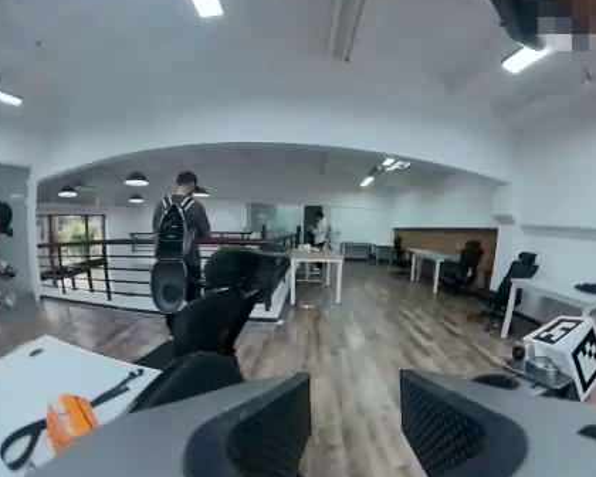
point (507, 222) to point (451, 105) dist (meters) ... 2.00
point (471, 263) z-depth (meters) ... 3.04
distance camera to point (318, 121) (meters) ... 2.44
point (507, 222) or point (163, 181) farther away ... point (163, 181)
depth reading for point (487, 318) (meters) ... 2.17
